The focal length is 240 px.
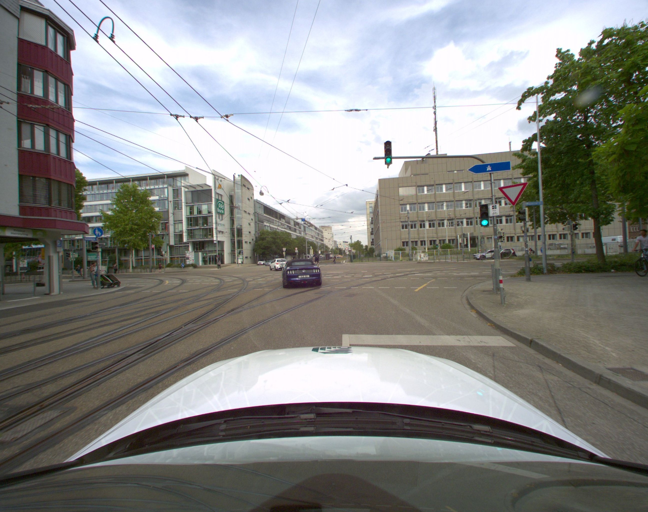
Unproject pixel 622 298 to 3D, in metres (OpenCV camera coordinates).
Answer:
(7.16, 1.05, 5.91)

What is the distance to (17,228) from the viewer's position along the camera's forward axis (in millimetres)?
11546

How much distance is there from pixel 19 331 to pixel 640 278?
19224mm

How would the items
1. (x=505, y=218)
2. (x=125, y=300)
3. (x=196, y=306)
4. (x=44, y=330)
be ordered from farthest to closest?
1. (x=505, y=218)
2. (x=125, y=300)
3. (x=196, y=306)
4. (x=44, y=330)

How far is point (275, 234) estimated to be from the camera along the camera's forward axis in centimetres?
7403

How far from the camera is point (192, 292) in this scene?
37.4 ft

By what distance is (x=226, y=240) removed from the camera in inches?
2684

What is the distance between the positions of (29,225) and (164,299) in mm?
8793

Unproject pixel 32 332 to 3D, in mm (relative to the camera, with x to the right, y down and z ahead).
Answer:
(-6669, 1722, 5462)

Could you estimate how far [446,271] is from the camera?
1700cm

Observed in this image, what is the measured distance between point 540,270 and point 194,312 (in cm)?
1676

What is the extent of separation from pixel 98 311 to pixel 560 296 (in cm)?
1369

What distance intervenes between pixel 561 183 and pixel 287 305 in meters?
19.4

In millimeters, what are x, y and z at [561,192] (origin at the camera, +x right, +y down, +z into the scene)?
(15187, -3997, 15778)

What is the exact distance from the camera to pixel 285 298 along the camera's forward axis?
344 inches

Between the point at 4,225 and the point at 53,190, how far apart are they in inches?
106

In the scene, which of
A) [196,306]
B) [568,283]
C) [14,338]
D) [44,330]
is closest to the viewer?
[14,338]

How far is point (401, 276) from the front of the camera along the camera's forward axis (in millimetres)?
14622

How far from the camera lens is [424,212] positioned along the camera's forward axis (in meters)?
64.0

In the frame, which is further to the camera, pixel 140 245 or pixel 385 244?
pixel 385 244

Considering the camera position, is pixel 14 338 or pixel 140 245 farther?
pixel 140 245

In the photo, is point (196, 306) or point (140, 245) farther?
point (140, 245)

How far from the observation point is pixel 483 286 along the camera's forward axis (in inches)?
380
